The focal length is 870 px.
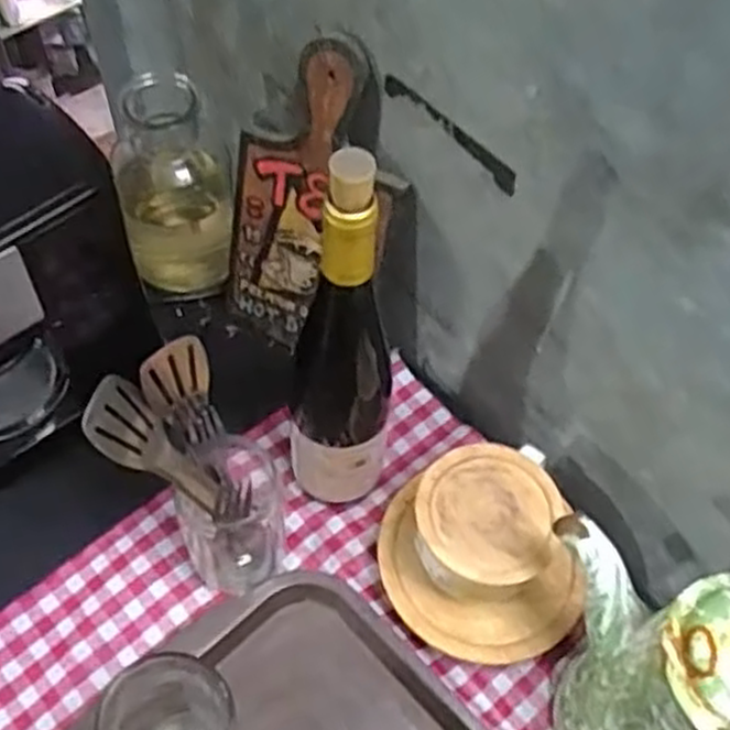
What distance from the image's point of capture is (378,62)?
22.92 inches

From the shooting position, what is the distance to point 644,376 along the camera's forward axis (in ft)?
1.836

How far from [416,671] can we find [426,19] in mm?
445

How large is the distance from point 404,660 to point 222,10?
1.740ft

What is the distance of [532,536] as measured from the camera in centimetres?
58.7

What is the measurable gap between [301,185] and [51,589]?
355mm

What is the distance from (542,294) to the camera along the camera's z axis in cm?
59.9

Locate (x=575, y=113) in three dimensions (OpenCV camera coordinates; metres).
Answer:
(0.117, -0.140, 0.482)

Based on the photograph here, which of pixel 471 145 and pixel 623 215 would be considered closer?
pixel 623 215

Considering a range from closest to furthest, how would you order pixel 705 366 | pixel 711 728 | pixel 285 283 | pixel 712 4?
pixel 712 4
pixel 711 728
pixel 705 366
pixel 285 283

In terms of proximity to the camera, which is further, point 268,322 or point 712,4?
point 268,322

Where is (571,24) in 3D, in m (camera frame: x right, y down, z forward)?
(0.106, -0.175, 0.443)

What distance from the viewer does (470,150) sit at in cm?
56.7

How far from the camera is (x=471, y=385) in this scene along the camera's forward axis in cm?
72.5

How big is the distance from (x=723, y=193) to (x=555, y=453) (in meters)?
0.297

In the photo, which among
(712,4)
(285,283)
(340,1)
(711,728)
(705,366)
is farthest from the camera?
(285,283)

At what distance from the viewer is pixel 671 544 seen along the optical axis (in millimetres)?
644

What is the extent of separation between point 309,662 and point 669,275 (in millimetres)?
369

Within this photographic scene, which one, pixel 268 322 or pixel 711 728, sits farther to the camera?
pixel 268 322

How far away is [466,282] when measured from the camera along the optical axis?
66.2 centimetres

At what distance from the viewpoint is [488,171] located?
567 millimetres

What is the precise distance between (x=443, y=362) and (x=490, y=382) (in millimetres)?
57

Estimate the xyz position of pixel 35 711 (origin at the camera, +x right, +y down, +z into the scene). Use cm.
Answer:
(-22.8, 23.9, 60.8)
